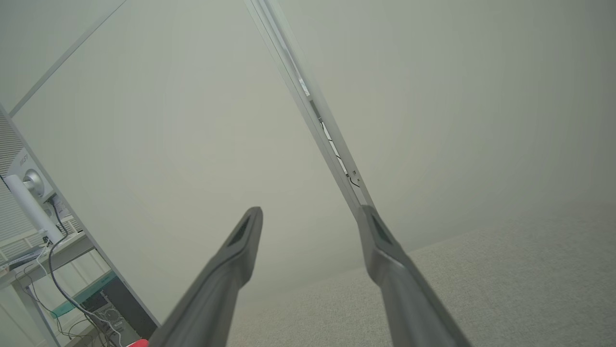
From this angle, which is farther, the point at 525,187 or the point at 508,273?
the point at 525,187

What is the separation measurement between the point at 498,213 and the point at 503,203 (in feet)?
0.108

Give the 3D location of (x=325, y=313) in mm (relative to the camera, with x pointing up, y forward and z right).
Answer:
(-236, 398, 32)

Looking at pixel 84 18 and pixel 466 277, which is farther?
pixel 84 18

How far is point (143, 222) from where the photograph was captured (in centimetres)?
85.4

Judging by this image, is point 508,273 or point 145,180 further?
point 145,180

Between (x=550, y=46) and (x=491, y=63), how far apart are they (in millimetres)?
139

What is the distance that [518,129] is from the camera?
0.596 meters

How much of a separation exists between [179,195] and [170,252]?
239mm

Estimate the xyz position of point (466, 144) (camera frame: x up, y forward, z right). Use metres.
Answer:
(0.078, 0.630, 0.431)

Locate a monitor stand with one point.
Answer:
[33, 212]

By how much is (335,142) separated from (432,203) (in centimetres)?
33.5

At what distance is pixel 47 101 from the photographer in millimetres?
783

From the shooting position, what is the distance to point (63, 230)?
41.30 inches

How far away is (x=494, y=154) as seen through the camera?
62.3 cm

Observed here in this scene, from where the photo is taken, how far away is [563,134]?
578 millimetres

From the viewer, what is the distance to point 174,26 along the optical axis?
2.165 ft

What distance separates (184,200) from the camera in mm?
806
